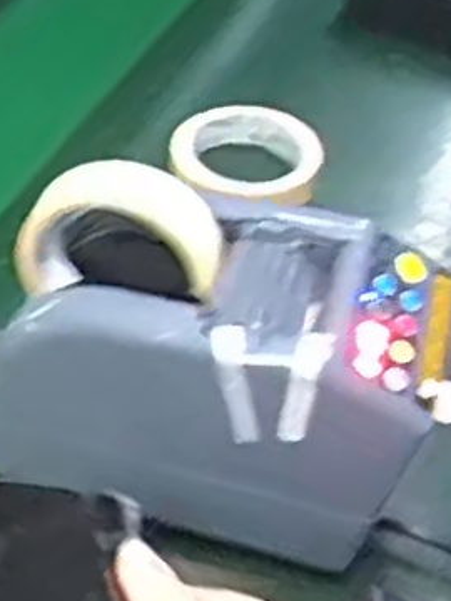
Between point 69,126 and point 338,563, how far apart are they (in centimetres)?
102.7

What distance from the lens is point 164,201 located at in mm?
475

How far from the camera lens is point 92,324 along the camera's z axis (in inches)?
18.60

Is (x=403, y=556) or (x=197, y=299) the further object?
(x=403, y=556)

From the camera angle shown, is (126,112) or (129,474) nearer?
(129,474)

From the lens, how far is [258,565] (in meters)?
0.54

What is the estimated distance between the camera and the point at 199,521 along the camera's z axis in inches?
20.75

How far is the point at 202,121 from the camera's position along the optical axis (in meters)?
0.78

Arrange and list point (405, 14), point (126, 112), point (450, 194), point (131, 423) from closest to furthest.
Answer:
point (131, 423) → point (450, 194) → point (405, 14) → point (126, 112)

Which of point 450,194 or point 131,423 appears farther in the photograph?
point 450,194

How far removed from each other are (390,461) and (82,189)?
17.9cm

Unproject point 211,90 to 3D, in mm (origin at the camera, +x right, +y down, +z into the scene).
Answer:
(-13, -186, 989)

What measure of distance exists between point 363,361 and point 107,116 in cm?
61.3

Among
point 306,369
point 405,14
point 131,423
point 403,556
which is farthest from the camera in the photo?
point 405,14

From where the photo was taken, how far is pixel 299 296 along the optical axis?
0.51 m

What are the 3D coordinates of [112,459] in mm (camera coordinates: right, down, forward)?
(-53, 75, 511)

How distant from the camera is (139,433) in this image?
498mm

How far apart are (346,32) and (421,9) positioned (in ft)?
0.23

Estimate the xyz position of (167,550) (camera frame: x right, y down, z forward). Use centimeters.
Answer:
(-2.9, 12.4, 53.8)

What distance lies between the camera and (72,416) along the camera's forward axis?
501 millimetres

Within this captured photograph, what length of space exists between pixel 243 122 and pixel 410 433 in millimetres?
367

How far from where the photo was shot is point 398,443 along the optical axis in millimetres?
466

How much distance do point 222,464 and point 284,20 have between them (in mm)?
536
